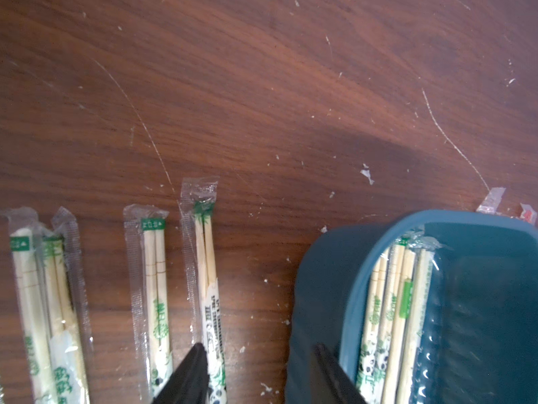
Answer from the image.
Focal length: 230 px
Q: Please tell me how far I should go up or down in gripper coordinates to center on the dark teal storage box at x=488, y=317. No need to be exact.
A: Down: 5 centimeters.
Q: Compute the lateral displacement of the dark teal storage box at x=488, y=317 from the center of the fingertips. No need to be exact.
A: Right: 17 centimeters.
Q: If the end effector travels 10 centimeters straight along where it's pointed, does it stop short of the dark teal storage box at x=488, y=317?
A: No.
